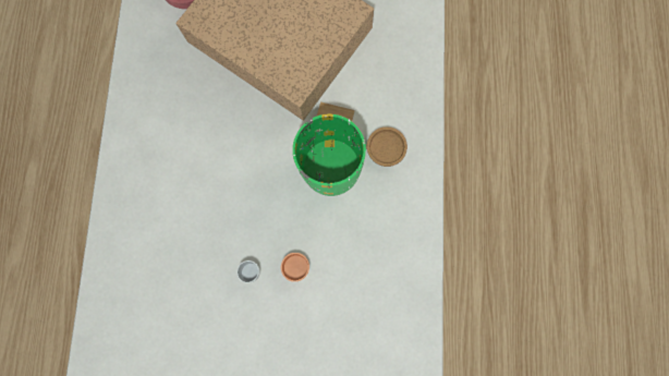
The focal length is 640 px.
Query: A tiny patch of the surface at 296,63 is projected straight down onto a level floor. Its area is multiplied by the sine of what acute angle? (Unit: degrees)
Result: 90
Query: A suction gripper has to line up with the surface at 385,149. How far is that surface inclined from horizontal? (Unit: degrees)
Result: 0
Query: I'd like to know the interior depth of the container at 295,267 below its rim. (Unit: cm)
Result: 2.0
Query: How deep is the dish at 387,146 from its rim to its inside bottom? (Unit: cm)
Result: 1.0
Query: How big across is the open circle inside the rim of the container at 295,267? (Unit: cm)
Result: 4.1
